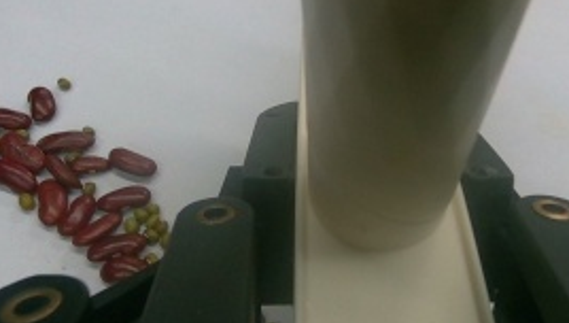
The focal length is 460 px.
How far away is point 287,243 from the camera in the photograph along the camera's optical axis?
0.081 metres

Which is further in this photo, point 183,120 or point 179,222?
point 183,120

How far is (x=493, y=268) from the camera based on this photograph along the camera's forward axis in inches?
3.08

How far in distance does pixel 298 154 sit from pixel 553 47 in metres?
0.226

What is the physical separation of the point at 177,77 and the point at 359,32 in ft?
0.511

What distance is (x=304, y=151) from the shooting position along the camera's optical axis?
89mm

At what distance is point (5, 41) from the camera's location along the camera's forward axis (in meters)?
0.195

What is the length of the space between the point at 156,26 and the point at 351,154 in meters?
0.172

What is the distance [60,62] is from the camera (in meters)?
0.192

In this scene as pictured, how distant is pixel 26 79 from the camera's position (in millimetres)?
185

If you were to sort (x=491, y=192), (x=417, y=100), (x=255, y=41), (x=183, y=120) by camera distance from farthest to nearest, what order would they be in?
(x=255, y=41), (x=183, y=120), (x=491, y=192), (x=417, y=100)

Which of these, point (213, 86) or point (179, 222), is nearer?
point (179, 222)

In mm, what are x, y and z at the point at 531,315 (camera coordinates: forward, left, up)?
(65, -36, -23)

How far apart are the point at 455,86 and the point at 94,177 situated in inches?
5.49

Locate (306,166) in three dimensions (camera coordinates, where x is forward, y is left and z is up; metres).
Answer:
(0.084, -0.004, -0.001)

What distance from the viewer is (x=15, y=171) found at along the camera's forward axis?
15.9 centimetres

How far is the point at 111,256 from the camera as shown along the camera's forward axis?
14.4cm
